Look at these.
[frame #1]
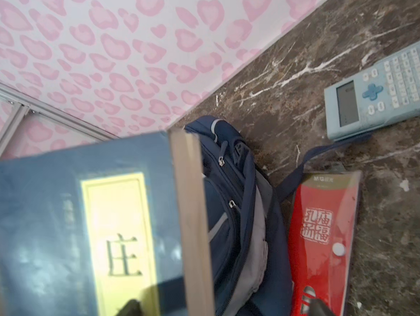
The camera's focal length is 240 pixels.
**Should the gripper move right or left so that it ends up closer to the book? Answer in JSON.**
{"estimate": "right"}

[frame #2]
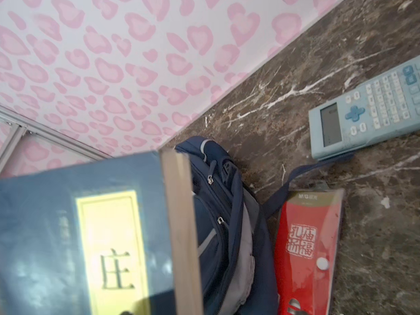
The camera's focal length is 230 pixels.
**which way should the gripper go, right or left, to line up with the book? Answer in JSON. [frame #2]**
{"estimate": "right"}

